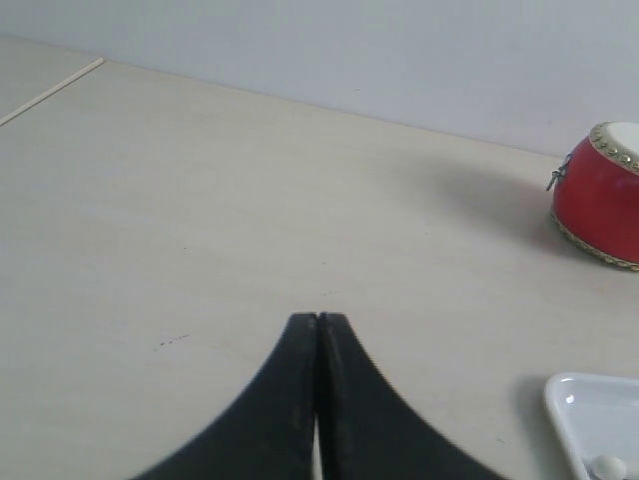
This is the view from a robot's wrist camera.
1. Depth-wise, point column 291, row 196 or point column 363, row 280: which comes first? Tell me briefly.
Closer: point column 363, row 280
2. Which is further into the scene, point column 93, row 114 or point column 526, row 150? Answer in a sentence.
Point column 526, row 150 lies farther out.
3. What's farther from the viewpoint: point column 111, row 43 or point column 595, row 396? Answer in a sentence.
It's point column 111, row 43.
4. Camera-to-point column 267, row 98 range? Tell me briefly.
Approximately 67.0 centimetres.
5. Length of the straight line joining point column 363, row 280 and point column 291, row 196? Tell me briefly.
Somewhere around 12.7 centimetres.
